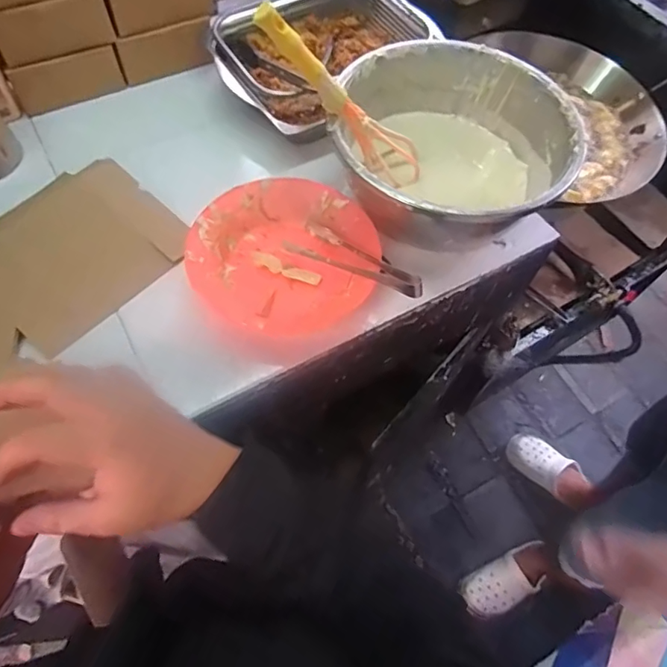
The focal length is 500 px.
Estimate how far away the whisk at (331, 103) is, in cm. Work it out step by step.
Opposite edges: (252, 20), (416, 181)
True size ≈ 25.9 cm
Size in pixels = √((416 - 252)² + (181 - 20)²) = 230 px
Distance = focal length × true size / size in pixels = 500 × 25.9 / 230 = 56.3 cm
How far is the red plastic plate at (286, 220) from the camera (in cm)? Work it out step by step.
Opposite edges: (184, 255), (382, 255)
True size ≈ 23.3 cm
Size in pixels = 382 - 184 = 198 px
Distance = focal length × true size / size in pixels = 500 × 23.3 / 198 = 58.8 cm
